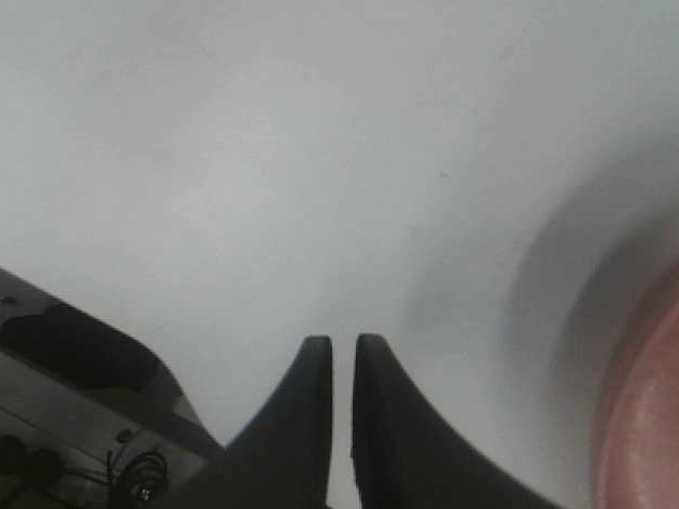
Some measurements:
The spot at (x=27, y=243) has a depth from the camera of 9 in.
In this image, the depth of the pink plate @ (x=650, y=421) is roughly 8 in.
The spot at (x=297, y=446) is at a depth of 3 in.
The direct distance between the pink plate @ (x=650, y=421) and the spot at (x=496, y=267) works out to 3 in.
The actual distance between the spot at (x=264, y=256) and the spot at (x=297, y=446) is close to 6 in.
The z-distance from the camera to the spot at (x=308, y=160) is 8 in.
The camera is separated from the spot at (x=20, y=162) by 9 in.
